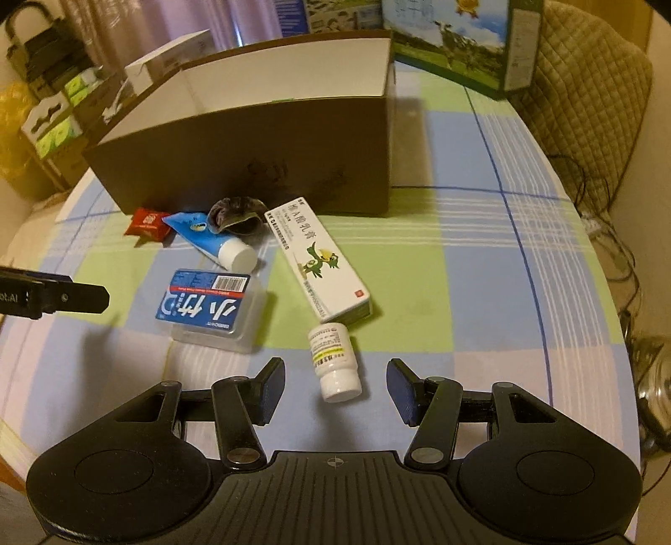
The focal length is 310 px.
* **the spot at pixel (174, 152) range from camera (centimeters):** 24.6
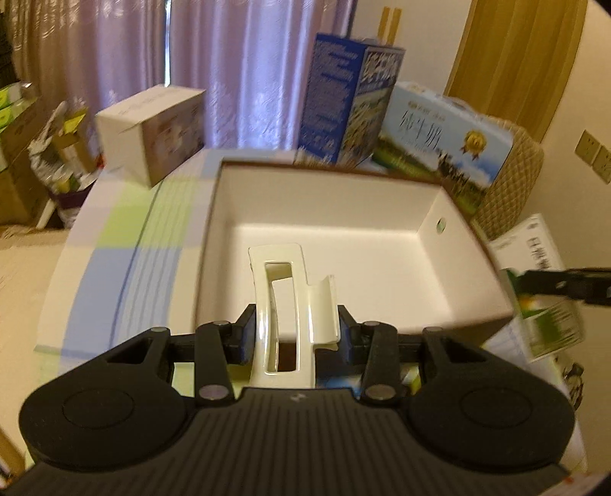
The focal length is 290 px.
* **the spot at pixel (478, 159) range from camera (centimeters):** 46.7
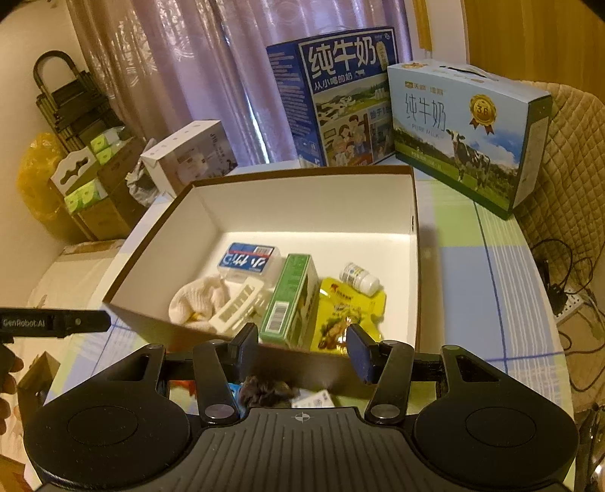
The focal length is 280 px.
* **the spot at pixel (187, 335) range from camera (centimeters):** 24.2
